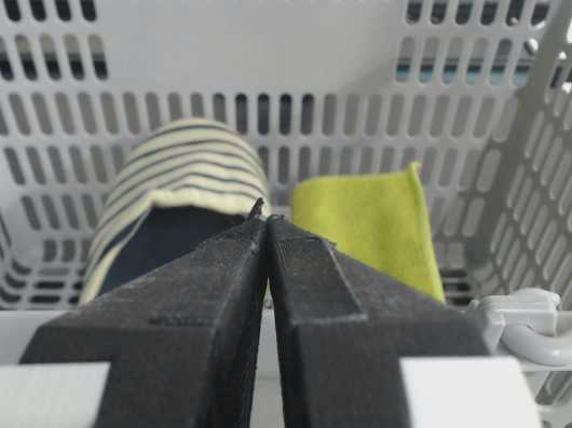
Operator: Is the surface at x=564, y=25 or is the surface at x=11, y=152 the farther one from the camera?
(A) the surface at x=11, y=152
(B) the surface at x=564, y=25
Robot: (A)
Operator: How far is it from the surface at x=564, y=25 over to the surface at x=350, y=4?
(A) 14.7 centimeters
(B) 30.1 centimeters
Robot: (A)
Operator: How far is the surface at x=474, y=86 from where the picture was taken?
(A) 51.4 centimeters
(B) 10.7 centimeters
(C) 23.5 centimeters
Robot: (A)
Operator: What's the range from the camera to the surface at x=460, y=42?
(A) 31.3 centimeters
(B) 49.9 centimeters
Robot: (B)
